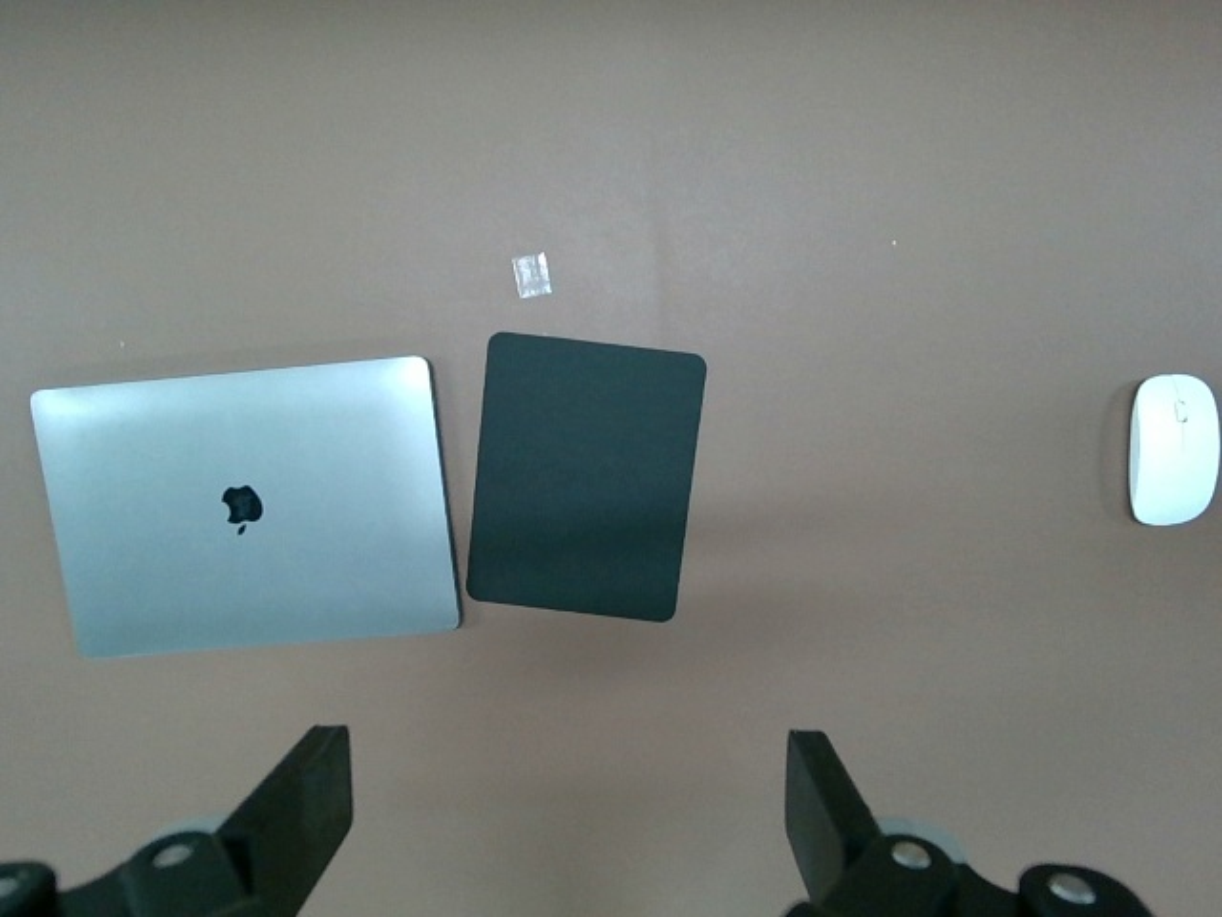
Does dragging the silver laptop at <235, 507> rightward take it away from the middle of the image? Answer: no
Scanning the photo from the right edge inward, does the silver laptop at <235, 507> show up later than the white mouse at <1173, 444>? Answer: yes
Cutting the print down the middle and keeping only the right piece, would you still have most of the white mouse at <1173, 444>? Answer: yes
